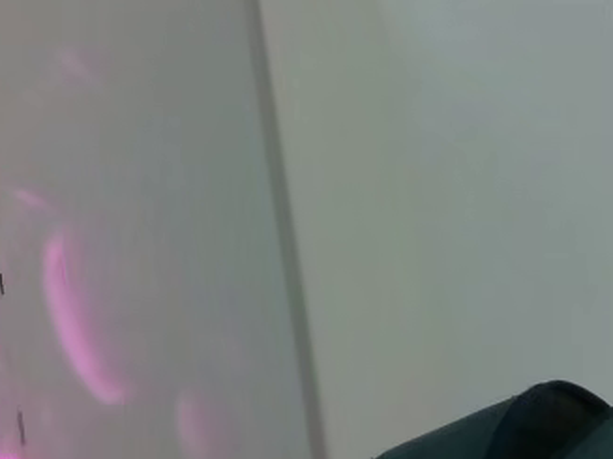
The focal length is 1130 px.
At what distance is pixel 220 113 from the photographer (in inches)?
64.13

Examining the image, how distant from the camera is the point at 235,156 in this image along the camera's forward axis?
1.62 meters

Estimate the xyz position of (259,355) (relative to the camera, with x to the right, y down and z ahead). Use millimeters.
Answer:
(-65, 175, 1589)

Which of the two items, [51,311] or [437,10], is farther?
[51,311]

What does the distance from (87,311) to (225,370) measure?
19.9 cm

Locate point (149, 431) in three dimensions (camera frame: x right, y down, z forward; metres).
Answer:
(-0.209, 0.272, 1.551)

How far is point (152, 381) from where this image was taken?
5.124ft

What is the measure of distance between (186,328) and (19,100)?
0.38 meters

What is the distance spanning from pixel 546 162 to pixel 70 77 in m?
0.87

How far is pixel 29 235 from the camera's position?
61.49 inches

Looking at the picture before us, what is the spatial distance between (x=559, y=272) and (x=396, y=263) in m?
0.33

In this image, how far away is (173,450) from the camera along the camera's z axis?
5.095 feet

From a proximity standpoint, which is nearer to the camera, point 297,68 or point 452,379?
point 452,379

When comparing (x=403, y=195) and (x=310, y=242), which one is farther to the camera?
(x=310, y=242)

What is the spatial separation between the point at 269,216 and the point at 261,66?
0.22 m

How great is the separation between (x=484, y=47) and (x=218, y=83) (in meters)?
0.70

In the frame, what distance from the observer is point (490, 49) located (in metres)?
0.99

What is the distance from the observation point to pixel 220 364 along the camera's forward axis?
1.58 meters

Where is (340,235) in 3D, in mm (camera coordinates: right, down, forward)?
(41, 7, 1379)

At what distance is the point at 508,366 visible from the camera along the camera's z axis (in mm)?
1009

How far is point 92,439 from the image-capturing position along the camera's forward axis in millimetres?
1539
